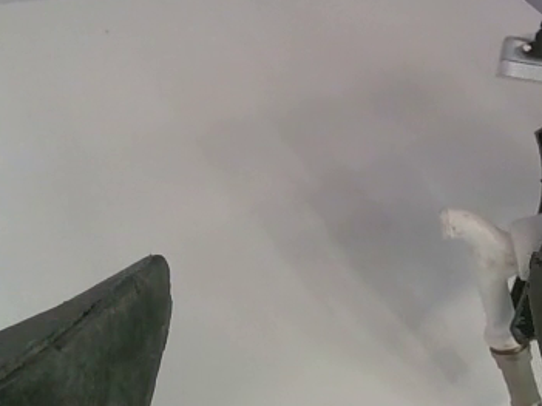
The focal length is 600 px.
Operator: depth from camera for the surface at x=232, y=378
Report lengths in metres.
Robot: 0.41 m
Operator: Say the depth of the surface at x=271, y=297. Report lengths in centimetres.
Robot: 46 cm
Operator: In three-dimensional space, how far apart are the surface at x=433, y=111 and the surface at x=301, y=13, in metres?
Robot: 0.21 m
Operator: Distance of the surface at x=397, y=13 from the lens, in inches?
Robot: 30 in
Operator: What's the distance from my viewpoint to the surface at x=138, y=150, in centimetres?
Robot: 53 cm
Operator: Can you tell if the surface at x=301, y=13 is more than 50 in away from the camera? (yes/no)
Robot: No
